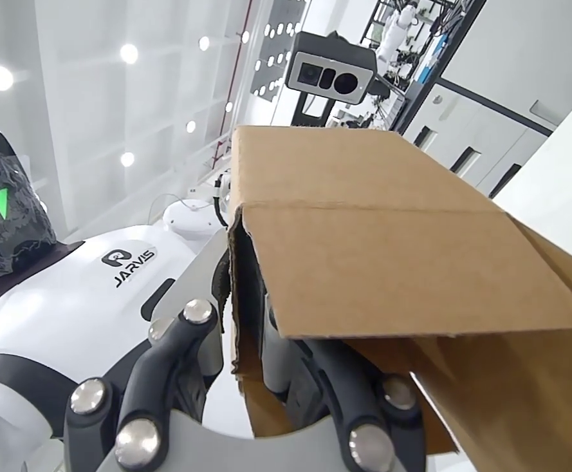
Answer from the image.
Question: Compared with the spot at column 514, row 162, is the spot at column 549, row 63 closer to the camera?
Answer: Yes.

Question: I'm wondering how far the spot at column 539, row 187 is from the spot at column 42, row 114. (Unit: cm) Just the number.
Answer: 412.9

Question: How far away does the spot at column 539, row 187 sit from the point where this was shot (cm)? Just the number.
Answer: 56.4

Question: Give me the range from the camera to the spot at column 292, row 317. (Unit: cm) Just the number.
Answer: 6.9

